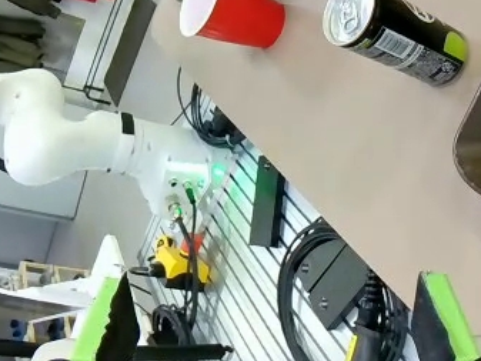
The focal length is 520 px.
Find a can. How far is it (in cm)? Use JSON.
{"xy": [367, 19], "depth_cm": 33.8}
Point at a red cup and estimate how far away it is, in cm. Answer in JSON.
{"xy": [224, 7], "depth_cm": 56.6}
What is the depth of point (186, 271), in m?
0.910
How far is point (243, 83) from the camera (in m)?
0.689
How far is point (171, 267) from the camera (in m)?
0.900
